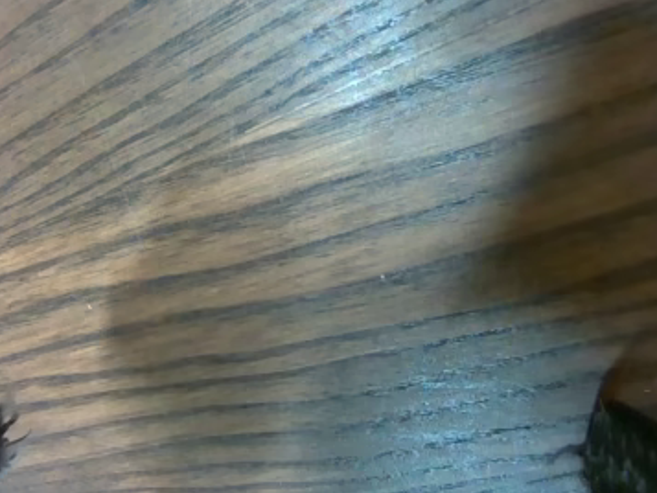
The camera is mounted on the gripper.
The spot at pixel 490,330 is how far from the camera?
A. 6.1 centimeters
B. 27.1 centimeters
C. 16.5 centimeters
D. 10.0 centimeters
D.
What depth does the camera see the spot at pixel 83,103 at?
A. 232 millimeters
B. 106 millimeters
B.
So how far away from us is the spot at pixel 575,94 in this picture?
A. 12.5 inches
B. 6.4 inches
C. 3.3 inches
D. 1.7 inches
C.
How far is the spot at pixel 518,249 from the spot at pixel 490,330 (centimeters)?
1.5 centimeters
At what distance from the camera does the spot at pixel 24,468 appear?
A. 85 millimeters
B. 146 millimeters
B.
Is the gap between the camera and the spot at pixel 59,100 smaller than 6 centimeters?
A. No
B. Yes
A.
